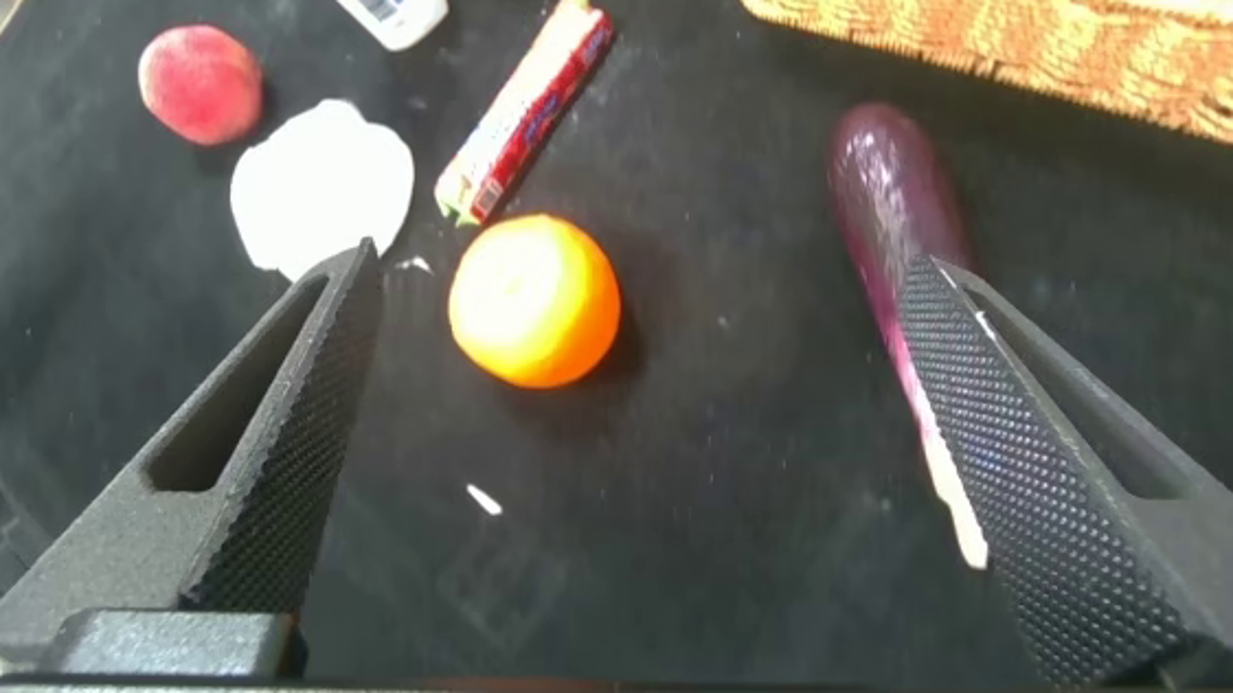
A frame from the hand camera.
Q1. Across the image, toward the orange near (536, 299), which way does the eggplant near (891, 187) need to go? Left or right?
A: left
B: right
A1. A

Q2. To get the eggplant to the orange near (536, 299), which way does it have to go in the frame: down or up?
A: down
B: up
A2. A

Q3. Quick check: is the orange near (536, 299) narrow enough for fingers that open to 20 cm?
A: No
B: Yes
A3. B

